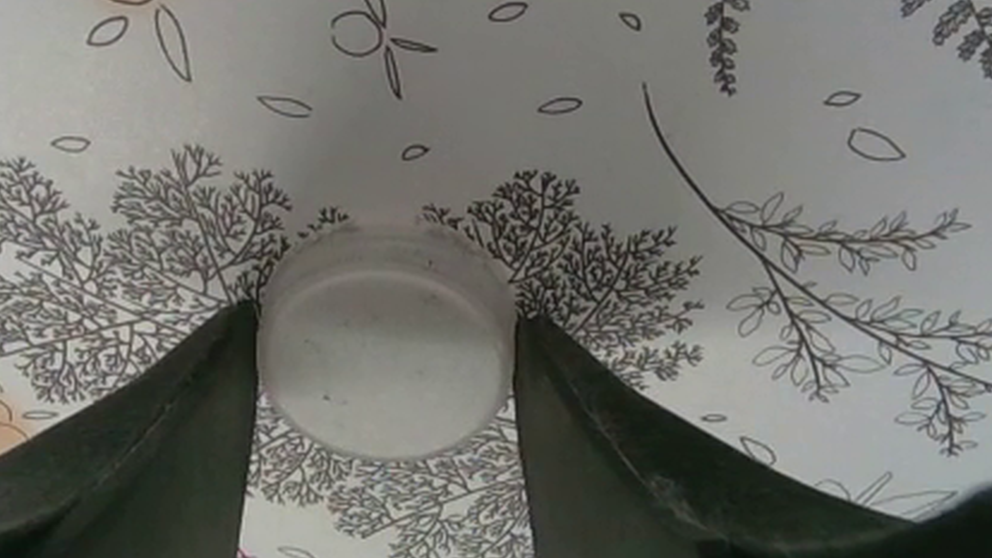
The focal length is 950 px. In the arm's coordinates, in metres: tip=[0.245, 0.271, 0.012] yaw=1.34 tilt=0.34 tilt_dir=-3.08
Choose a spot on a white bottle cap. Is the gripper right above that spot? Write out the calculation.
White bottle cap: pixel (386, 322)
Going straight down, the gripper lands at: (384, 330)
Error right in the image ~ 0.001 m
Error up in the image ~ 0.008 m
Image right, in the arm's axes = (cos(yaw), sin(yaw)) = (cos(1.34), sin(1.34)) = (0.229, 0.973)
Image up, in the arm's axes = (-sin(yaw), cos(yaw)) = (-0.973, 0.229)
Move = error right * image right + error up * image up = 0.001 * (0.229, 0.973) + 0.008 * (-0.973, 0.229) = (-0.008, 0.003) m
Goal = tip + move = (0.245, 0.271) + (-0.008, 0.003) = (0.237, 0.274) m
Length of the move = sqrt((-0.008)**2 + 0.003**2) = 0.009 m
Lined up (within 0.02 m)? 0.009 < 0.02, so yes
